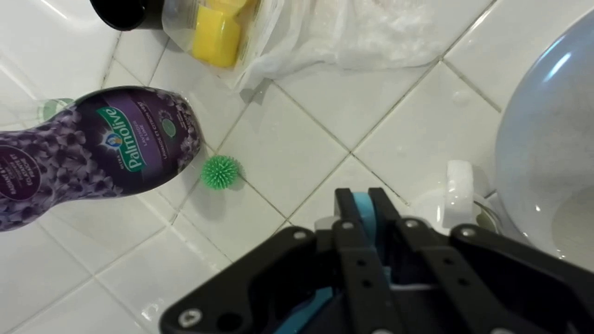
Operator: Tell me how far into the scene the green spiky ball located at column 221, row 166 sits, measured from the camera. In mm, please. Number only.
Robot: 362
Operator: Give me the width of the green spiky ball located at column 221, row 166, please. In mm, please. Number only.
Robot: 39
